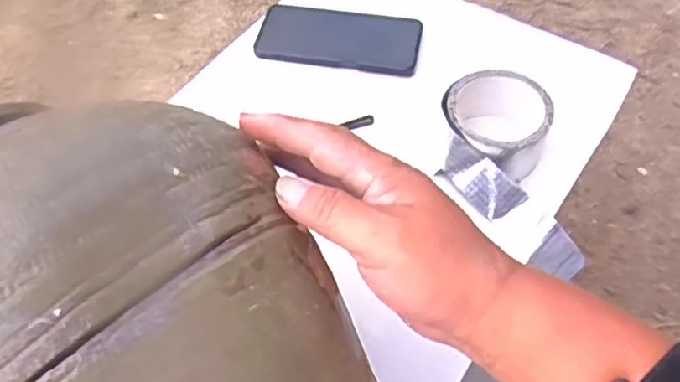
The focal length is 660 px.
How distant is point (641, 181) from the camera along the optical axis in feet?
3.380

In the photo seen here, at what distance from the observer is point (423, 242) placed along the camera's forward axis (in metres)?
0.297

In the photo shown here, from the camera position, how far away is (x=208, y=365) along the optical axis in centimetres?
26.5

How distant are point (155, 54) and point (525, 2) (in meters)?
0.720

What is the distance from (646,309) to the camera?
896mm

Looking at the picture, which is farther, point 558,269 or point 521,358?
point 558,269

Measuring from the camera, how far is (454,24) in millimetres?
696

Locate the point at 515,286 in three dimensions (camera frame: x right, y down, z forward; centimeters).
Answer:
(8.1, 4.4, 30.2)

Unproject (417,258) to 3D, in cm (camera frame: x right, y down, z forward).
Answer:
(3.5, 3.1, 29.7)

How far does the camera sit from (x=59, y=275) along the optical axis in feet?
0.834

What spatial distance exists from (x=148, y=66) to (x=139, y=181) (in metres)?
0.995

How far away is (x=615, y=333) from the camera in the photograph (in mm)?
289

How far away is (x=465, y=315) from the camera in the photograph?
30.5cm

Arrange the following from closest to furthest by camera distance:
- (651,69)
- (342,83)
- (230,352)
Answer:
1. (230,352)
2. (342,83)
3. (651,69)

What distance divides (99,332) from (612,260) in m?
0.844

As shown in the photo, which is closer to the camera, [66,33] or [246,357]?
[246,357]

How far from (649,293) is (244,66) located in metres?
0.643

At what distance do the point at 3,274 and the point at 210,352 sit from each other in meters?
0.084

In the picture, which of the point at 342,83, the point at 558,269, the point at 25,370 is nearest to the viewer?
the point at 25,370

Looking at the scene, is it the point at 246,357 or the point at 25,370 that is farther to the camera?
the point at 246,357

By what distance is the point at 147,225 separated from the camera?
0.897ft

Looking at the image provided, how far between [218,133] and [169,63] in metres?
0.944

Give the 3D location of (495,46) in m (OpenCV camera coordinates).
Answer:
(0.158, -0.148, 0.675)
